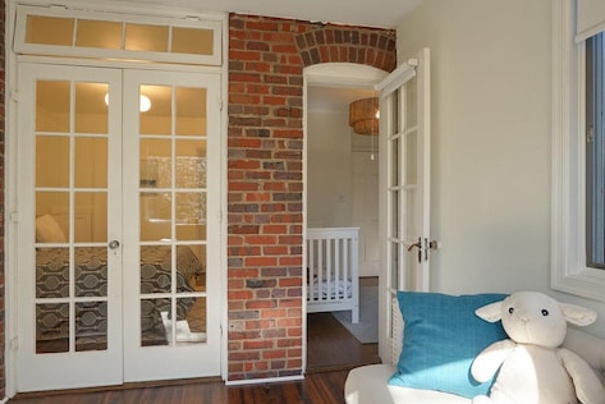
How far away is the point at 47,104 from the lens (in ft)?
8.28

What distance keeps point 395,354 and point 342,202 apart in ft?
13.2

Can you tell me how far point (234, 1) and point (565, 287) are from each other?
249 cm

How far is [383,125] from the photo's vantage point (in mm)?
2882

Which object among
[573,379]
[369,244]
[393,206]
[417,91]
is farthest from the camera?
[369,244]

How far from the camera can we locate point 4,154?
7.84ft

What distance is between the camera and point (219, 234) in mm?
2707

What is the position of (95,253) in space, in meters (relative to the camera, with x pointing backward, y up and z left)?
(-2.54, -0.36, 1.42)

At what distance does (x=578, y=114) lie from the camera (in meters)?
1.50

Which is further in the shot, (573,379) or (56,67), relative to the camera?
(56,67)

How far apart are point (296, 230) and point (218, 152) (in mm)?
805

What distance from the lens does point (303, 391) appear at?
250 cm

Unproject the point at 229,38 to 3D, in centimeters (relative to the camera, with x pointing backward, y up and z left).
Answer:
(-269, 116, 52)

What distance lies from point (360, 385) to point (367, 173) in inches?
199

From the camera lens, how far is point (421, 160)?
229 centimetres

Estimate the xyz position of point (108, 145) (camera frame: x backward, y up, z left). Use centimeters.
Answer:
(-256, 39, 133)

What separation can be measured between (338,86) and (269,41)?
2.10 feet

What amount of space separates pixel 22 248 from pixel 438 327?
259cm

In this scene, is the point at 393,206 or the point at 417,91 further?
the point at 393,206

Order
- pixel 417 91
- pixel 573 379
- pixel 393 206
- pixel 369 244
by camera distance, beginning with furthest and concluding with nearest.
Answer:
pixel 369 244 > pixel 393 206 > pixel 417 91 > pixel 573 379

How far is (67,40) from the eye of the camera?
2513 millimetres

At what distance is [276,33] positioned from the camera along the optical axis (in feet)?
9.04

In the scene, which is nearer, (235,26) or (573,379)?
(573,379)
